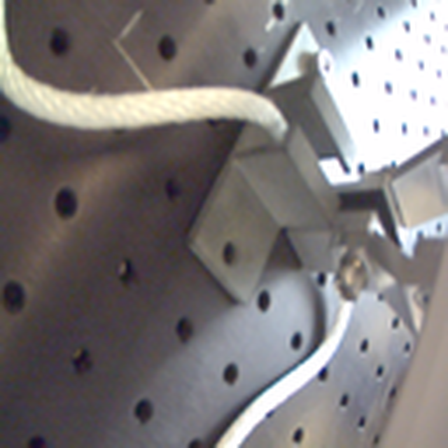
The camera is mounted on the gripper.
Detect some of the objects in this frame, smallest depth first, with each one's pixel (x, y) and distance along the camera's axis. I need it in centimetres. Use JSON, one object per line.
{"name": "white rope", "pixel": [180, 106], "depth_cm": 9.6}
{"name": "gray metal bracket", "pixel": [264, 190], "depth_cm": 12.7}
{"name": "white rope", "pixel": [288, 386], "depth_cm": 14.2}

